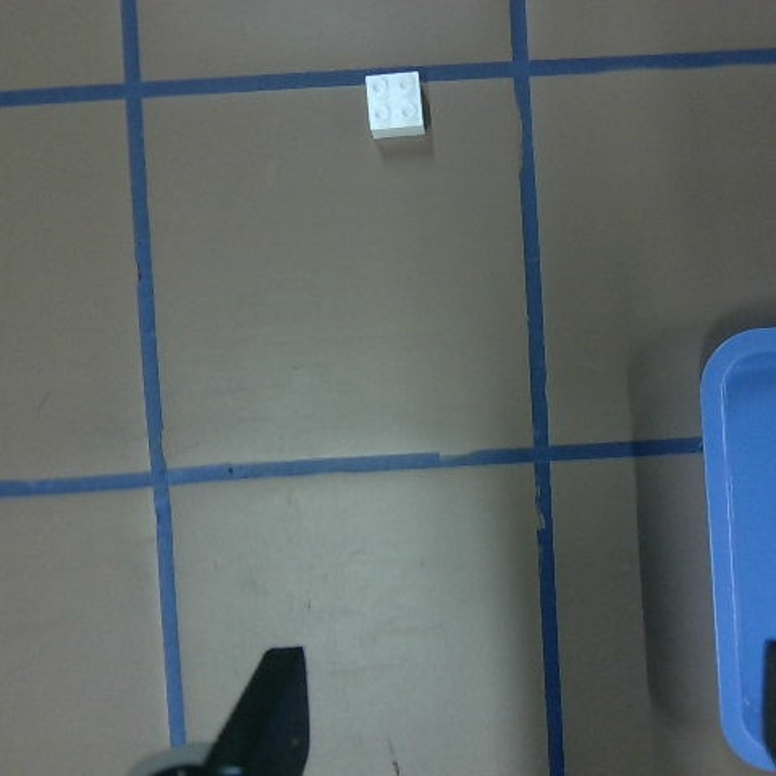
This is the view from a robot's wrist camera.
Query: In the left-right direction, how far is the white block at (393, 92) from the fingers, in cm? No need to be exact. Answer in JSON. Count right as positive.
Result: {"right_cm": -6}
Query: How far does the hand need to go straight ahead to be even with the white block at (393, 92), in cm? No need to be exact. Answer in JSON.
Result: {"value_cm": 31}
